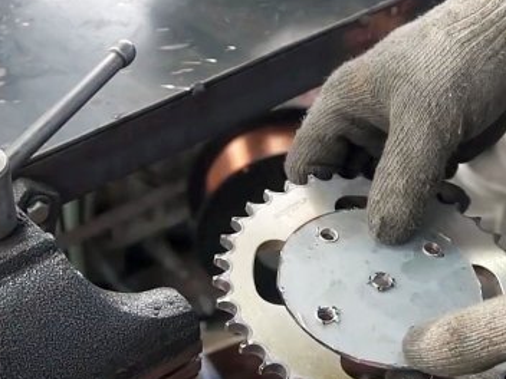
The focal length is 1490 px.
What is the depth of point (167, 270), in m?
1.33
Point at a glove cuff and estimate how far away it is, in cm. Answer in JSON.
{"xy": [498, 27], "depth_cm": 98.0}
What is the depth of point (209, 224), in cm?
119.0
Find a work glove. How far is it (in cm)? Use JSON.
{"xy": [424, 102], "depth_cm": 95.8}
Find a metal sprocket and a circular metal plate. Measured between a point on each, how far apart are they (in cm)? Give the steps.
Metal sprocket: pixel (314, 355), depth ≈ 87.2 cm
Circular metal plate: pixel (370, 284), depth ≈ 91.3 cm
Gap in the image plane ≈ 5.2 cm
Depth gap = 91.3 − 87.2 = 4.1 cm
Straight-line distance = √(gap in the image plane² + depth gap²) = √(5.2² + 4.1²) = 6.6 cm
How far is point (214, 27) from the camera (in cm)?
104.5
